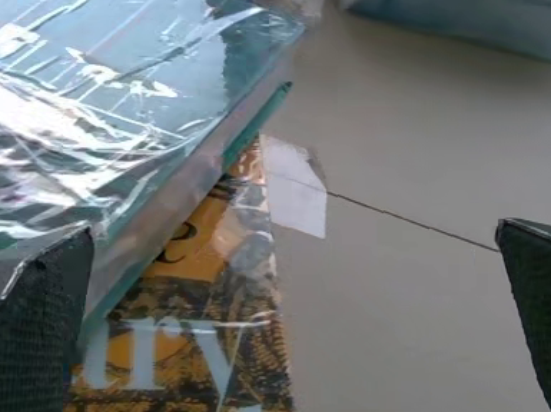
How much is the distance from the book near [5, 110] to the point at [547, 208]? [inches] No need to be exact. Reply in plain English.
approx 9 inches

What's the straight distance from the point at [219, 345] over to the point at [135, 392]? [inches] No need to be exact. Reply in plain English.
Somewhere around 1 inch.

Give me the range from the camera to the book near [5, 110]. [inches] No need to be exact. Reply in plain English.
About 6 inches.

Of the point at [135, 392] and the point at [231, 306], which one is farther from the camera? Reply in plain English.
The more distant is the point at [231, 306].

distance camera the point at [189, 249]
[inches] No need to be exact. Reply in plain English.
Looks like 7 inches.

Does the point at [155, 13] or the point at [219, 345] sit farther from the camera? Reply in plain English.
Farther: the point at [155, 13]

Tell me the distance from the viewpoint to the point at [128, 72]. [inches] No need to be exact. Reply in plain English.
I'd estimate 6 inches.

